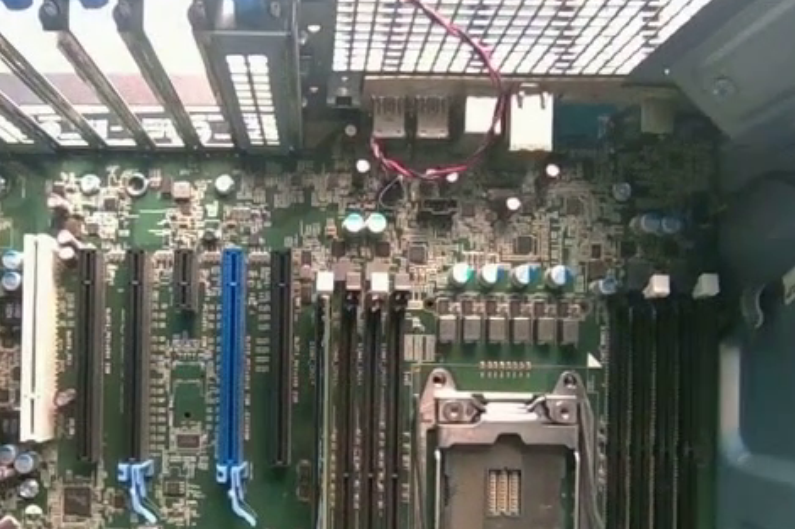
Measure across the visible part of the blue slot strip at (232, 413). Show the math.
Physical span ≈ 11.0 cm
Edges: (226, 249), (237, 514)
Apparent span = √((237 − 226)² + (514 − 249)²) = 265 px
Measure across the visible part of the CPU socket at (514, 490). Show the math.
Physical span ≈ 7.7 cm
Edges: (415, 488), (594, 493)
Apparent span = √((594 − 415)² + (493 − 488)²) = 179 px
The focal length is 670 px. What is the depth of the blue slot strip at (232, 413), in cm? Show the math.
Depth = focal length × physical span / apparent span = 670 × 11.0 / 265 = 27.8 cm
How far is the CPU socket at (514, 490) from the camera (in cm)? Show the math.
Depth = focal length × physical span / apparent span = 670 × 7.7 / 179 = 28.8 cm
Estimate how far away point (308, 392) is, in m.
0.287
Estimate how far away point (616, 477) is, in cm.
28.1
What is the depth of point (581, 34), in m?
0.220
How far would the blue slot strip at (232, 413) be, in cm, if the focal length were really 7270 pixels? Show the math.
Depth = focal length × physical span / apparent span = 7270 × 11.0 / 265 = 301.8 cm
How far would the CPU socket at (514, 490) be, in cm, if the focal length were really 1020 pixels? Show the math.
Depth = focal length × physical span / apparent span = 1020 × 7.7 / 179 = 43.9 cm
